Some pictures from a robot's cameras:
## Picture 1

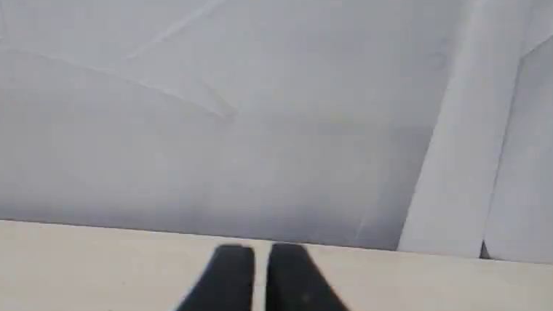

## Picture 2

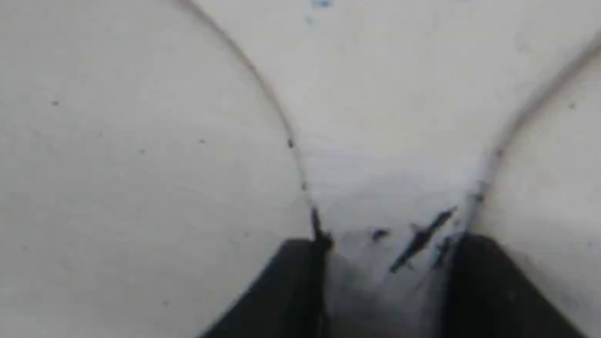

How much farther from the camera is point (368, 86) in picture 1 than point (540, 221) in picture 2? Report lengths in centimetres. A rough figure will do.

59 centimeters

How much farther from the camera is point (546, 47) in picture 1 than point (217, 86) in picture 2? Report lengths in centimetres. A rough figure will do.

56 centimeters

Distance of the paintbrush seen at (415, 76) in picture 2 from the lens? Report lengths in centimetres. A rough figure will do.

Roughly 11 centimeters

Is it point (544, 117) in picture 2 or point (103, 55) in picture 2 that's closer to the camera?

Point (544, 117) in picture 2

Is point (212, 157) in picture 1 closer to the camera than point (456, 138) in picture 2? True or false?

False

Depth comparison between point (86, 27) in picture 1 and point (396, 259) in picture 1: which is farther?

Point (396, 259) in picture 1

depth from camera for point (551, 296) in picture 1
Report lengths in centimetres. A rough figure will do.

Roughly 75 centimeters

